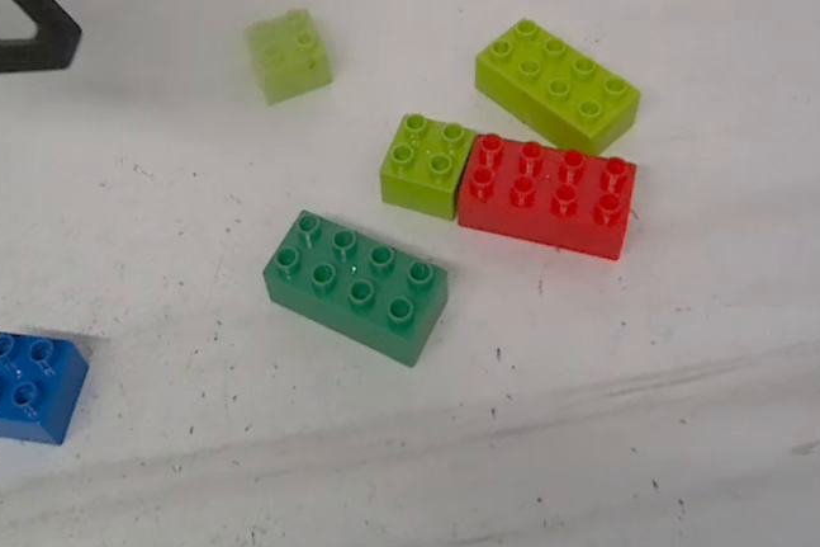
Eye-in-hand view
Edge to edge, the dark green two-by-four brick at 345,279 spans 34 mm.
The distance of the lime brick at 539,78 from the dark green two-by-four brick at 345,279 is about 122 mm.
Physically, the dark green two-by-four brick at 345,279 is about 66 mm in length.
The range from the camera to the lime brick at 539,78 is 365 mm.
